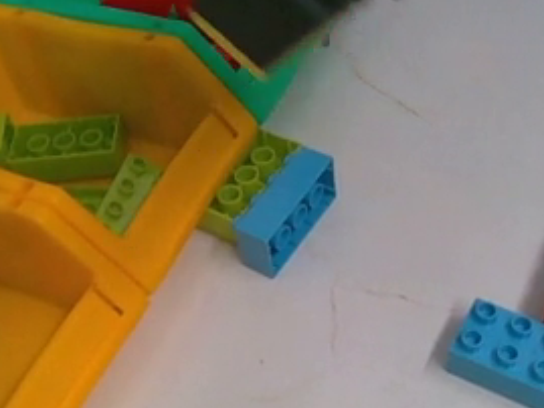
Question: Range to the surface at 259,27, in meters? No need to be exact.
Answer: 0.26 m

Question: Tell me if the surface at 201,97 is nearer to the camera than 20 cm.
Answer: No

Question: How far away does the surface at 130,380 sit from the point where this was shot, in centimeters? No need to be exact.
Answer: 37 cm

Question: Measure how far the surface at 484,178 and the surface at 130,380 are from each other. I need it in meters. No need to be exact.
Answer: 0.21 m

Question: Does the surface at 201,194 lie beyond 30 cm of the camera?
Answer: Yes

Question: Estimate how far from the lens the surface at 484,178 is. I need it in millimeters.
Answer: 434 mm

